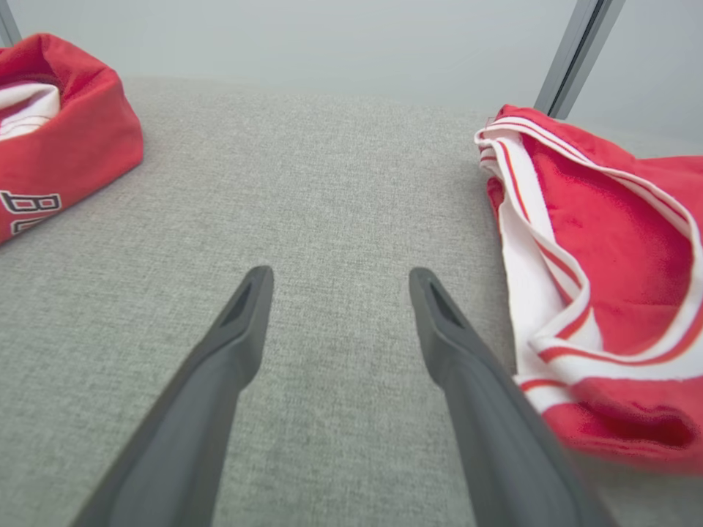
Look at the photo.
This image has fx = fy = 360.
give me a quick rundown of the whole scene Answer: Two dark gray gripper fingers reach over a gray fabric-like surface, with nothing held between them. A bunched red and white cloth sits at the right, and another red one with dark, white-edged lettering is cut off at the left edge. A pale panel or wall with gray metal strips is behind.
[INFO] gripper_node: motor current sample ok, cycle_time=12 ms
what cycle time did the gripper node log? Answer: 12 ms
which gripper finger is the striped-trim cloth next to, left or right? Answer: right
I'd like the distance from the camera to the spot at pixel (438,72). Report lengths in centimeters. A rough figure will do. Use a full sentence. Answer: The range from the camera to the spot at pixel (438,72) is 59 centimeters.
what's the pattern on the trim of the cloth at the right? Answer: red and white stripes
